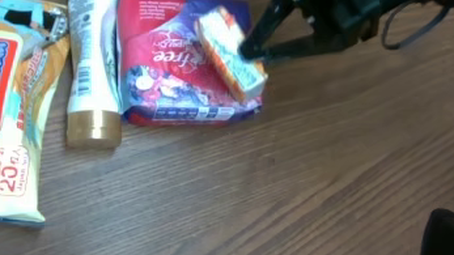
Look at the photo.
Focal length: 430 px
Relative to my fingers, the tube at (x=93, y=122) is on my left.
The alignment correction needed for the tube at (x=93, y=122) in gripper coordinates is 8.3 cm to the left and 11.5 cm down.
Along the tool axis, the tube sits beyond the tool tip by 23.5 cm.
